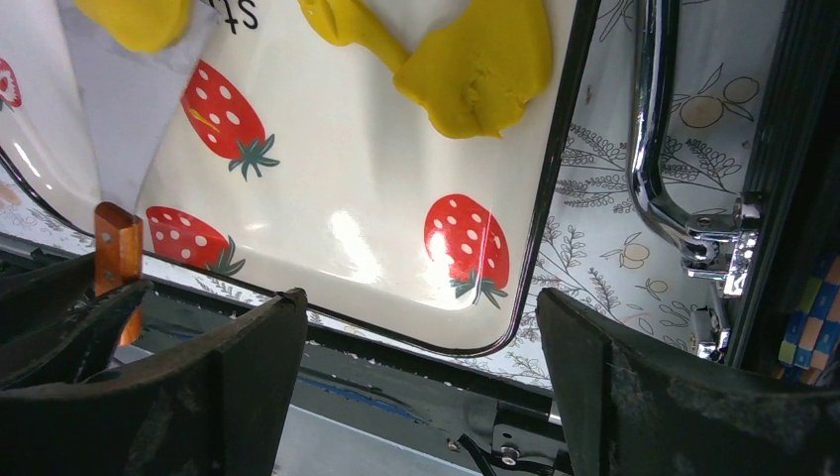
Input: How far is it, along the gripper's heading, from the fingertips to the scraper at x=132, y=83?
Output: 11.7 centimeters
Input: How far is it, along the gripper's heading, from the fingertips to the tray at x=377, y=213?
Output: 6.3 centimeters
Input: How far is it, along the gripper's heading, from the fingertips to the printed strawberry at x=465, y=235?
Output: 4.7 centimeters
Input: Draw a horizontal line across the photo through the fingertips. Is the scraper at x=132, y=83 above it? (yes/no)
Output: Yes
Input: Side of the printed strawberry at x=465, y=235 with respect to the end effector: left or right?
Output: Right
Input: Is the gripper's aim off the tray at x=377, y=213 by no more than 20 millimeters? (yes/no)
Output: No
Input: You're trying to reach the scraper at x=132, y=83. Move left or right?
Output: Left
